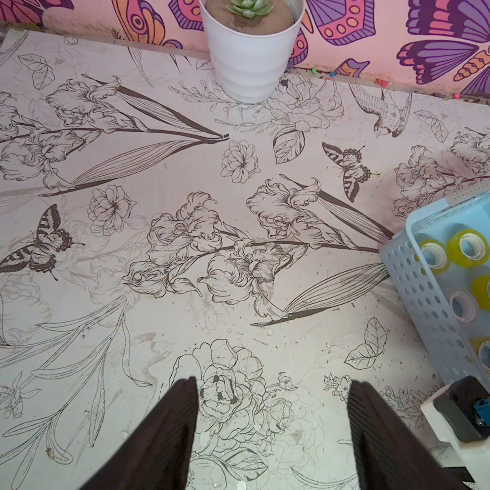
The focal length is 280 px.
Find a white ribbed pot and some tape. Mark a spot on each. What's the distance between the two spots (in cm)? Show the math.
White ribbed pot: pixel (248, 58), depth ≈ 33.6 cm
Tape: pixel (468, 247), depth ≈ 39.1 cm
Offset in the image plane ≈ 37.7 cm
Depth offset = 39.1 − 33.6 = 5.5 cm
Total distance = √(offset in the image plane² + depth offset²) = √(37.7² + 5.5²) = 38.1 cm
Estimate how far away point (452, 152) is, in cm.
44.5
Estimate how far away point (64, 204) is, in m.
0.343
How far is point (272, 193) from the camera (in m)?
0.382
